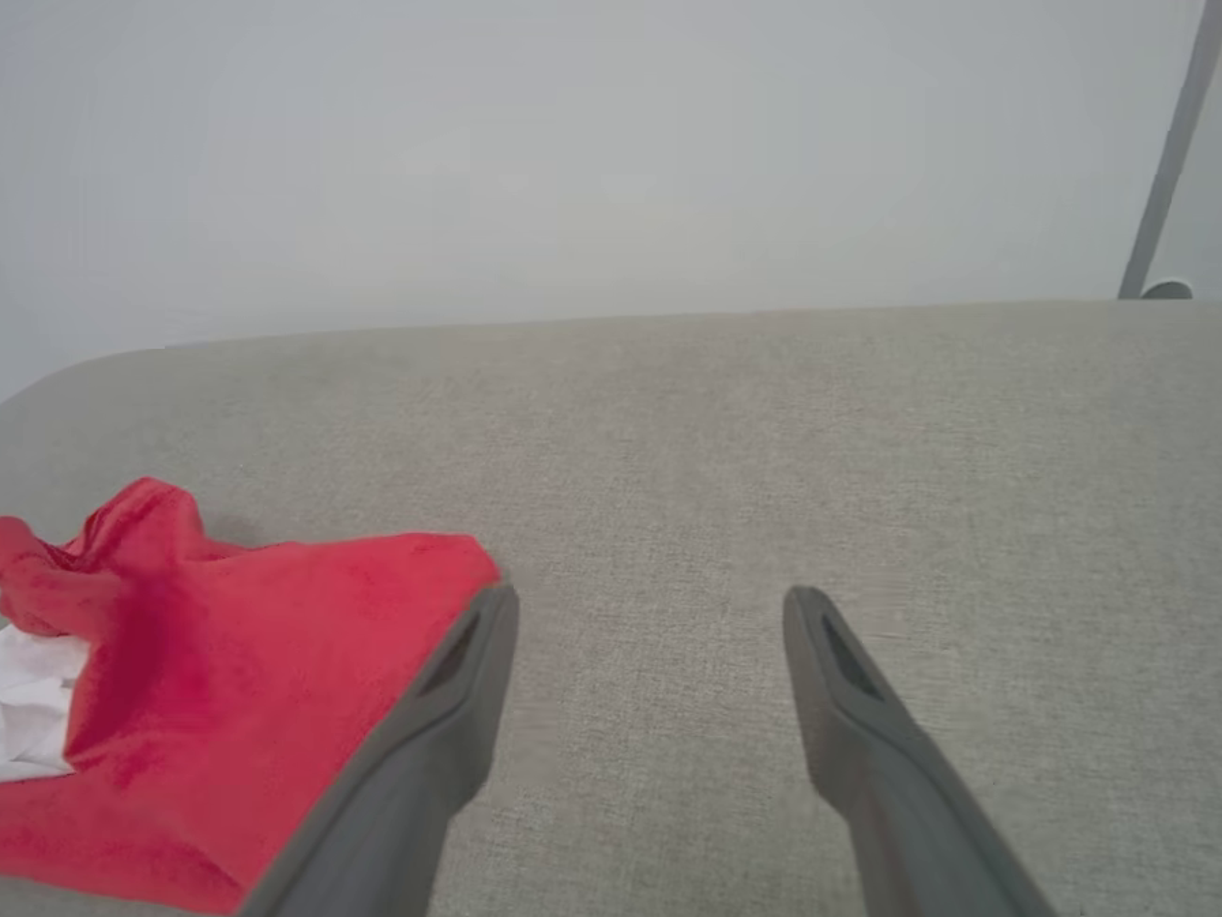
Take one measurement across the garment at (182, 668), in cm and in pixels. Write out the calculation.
Physical span ≈ 13.8 cm
Endpoints: (141, 899), (206, 537)
Apparent span = √((206 − 141)² + (899 − 537)²) = 368 px
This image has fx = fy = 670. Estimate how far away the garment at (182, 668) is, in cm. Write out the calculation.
Distance = focal length × physical span / apparent span = 670 × 13.8 / 368 = 25.1 cm
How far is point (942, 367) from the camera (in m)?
0.358
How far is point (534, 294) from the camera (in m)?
0.678
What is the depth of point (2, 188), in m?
0.731
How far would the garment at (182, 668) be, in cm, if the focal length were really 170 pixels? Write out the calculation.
Distance = focal length × physical span / apparent span = 170 × 13.8 / 368 = 6.4 cm
